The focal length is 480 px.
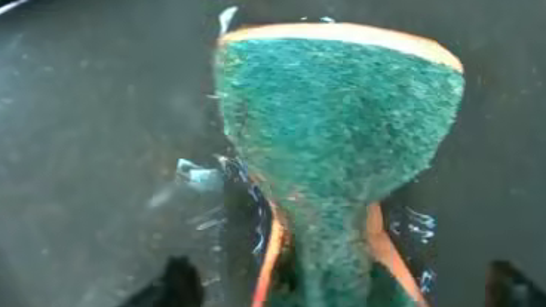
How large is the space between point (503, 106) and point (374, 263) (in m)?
0.060

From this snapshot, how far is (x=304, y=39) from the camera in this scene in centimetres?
9.7

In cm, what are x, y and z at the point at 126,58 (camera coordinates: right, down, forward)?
(-3.7, -2.5, 12.9)

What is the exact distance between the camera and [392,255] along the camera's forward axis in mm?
113

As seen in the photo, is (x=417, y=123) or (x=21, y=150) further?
(x=21, y=150)

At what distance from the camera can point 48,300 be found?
0.150 meters

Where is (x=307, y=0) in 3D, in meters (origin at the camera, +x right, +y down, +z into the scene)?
(0.009, -0.040, 0.123)

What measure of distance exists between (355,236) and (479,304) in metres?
0.069

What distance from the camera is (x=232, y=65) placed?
10.1 centimetres

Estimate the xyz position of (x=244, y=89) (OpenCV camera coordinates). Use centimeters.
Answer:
(-0.6, -1.3, 10.1)

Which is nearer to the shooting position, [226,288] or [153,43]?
[153,43]

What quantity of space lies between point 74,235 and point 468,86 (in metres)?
0.117

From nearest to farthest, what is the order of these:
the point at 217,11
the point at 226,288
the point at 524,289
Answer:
the point at 524,289
the point at 217,11
the point at 226,288

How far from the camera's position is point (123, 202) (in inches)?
5.54

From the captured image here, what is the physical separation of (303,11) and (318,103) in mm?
36

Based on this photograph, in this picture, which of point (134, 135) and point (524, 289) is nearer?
point (524, 289)

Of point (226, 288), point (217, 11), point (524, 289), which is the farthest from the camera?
point (226, 288)

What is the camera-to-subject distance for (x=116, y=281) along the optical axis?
148 millimetres

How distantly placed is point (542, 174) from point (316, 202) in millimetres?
76

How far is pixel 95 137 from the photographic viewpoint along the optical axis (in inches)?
5.33

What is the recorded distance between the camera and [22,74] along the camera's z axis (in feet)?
0.431

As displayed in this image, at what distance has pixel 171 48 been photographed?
12.8cm

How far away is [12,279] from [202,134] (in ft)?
0.225
